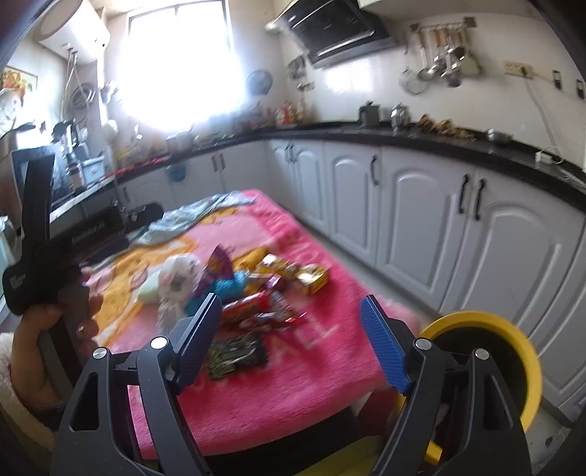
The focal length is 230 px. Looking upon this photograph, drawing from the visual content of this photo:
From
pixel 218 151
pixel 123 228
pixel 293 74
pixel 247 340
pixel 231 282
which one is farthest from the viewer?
pixel 293 74

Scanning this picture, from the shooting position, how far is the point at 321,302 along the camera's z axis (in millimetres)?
319

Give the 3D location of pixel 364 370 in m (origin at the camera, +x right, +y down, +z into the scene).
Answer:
(0.083, 0.146, 0.213)

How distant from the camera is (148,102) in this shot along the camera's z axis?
1514 mm

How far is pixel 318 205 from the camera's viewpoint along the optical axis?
1.38 metres

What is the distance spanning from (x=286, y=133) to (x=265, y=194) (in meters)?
0.67

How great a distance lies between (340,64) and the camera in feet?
4.41

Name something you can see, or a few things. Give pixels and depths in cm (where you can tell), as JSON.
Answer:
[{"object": "yellow box", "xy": [311, 278], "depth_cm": 33.2}, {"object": "dark green packet", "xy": [234, 352], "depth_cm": 24.4}, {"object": "yellow-rimmed bin", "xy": [513, 341]}, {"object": "white bag", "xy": [180, 282], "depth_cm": 27.9}]

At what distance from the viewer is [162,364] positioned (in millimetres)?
65

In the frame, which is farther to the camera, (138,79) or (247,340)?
(138,79)

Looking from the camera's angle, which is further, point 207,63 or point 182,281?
point 207,63

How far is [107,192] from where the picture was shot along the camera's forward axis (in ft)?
4.11

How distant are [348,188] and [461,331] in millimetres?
871

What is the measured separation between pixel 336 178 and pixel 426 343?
3.649 feet

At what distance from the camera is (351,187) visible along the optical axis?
102.9 cm

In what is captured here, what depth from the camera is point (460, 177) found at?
0.51m

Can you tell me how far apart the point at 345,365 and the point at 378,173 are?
0.79 m

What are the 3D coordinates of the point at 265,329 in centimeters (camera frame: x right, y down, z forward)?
(-3.4, 11.8, 28.1)
